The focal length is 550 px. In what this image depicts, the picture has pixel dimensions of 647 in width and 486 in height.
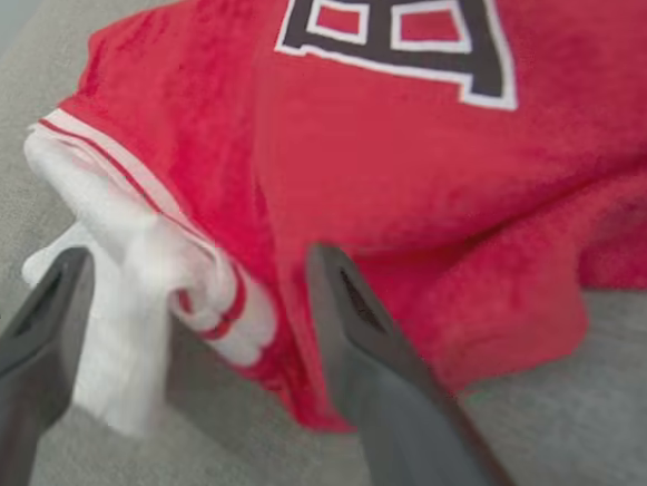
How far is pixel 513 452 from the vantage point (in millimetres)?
120

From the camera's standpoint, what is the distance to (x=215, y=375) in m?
0.158

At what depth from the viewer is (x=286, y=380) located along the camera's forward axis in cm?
14.2

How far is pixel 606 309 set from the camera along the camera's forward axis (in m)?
0.123

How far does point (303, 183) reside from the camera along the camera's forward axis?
13.4 cm

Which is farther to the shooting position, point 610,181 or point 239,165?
point 239,165

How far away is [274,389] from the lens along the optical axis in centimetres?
14.6

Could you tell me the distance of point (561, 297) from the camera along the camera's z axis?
11.6cm

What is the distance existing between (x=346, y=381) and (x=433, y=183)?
0.049 metres

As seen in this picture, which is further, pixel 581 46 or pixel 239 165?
pixel 239 165

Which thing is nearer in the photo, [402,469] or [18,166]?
[402,469]

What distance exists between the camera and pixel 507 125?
0.388ft

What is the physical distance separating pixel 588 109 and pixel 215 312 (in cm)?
8.9

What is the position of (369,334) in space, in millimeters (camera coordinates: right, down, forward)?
(6, 14, 88)

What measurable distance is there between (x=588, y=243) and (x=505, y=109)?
0.098ft

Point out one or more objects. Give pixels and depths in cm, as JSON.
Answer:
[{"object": "garment", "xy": [470, 96], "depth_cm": 12.3}]

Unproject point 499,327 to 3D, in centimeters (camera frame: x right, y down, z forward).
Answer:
(3.3, 1.6, 11.9)

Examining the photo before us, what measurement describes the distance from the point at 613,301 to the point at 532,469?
0.036m
